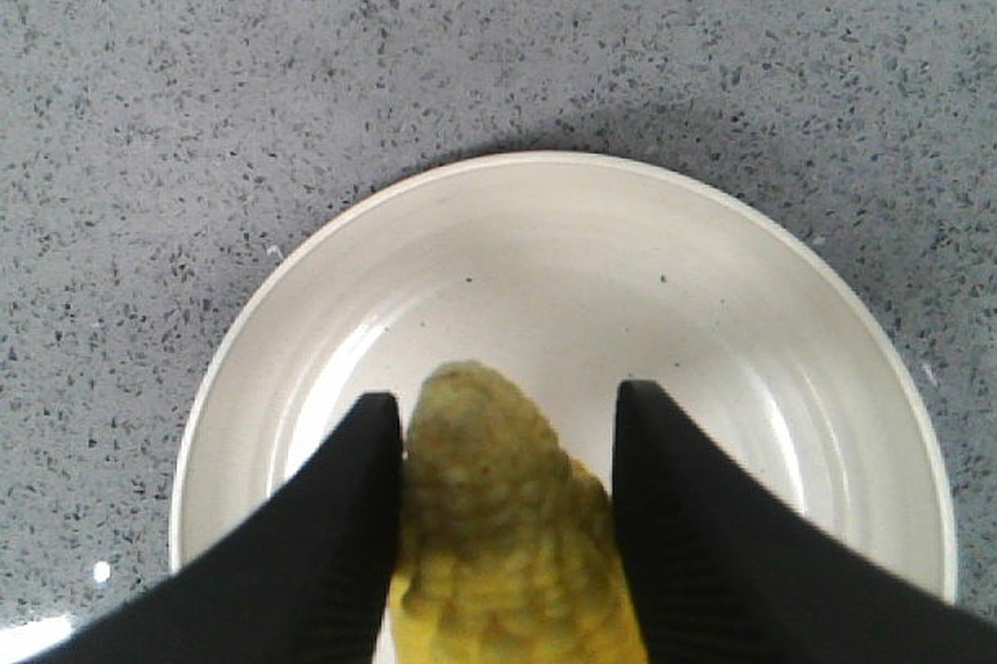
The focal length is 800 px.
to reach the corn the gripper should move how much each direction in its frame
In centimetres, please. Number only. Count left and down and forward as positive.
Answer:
0.0, 1.0, -1.5
